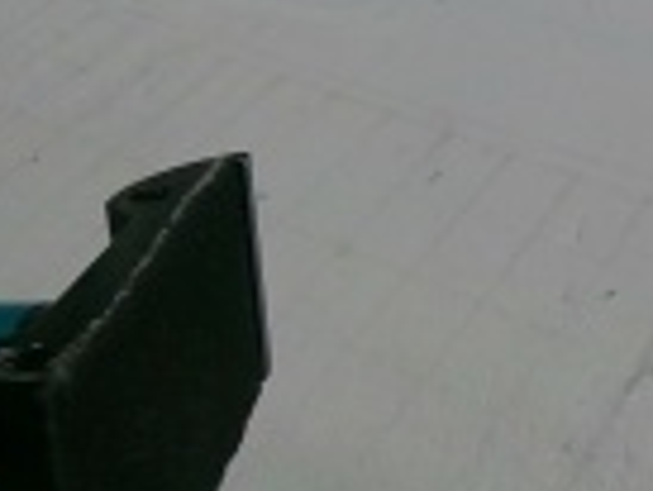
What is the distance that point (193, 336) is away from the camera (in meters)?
0.09

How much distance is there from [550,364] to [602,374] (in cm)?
1.1

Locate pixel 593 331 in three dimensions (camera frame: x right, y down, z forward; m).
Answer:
(0.059, 0.019, 0.224)

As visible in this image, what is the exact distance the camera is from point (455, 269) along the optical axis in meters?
0.24

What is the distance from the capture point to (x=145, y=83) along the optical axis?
319 millimetres

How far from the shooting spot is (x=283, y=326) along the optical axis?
0.24 meters

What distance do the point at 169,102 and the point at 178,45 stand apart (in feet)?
0.10

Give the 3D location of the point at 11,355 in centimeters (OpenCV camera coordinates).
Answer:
(-2.0, 0.7, 7.2)

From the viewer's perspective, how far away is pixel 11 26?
354 millimetres

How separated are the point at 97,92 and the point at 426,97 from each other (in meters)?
0.10

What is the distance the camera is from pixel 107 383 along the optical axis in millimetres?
76

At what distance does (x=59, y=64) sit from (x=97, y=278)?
0.869ft

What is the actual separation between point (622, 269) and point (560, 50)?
89 millimetres

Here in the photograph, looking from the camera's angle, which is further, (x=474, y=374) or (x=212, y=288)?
(x=474, y=374)

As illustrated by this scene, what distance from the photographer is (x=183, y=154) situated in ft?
0.96

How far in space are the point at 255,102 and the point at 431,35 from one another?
5.7 centimetres

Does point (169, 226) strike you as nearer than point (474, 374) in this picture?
Yes

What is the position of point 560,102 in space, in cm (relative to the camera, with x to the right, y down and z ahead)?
(6.5, -4.0, 28.0)

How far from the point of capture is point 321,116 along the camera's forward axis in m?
0.29

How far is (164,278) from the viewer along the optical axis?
3.36 inches
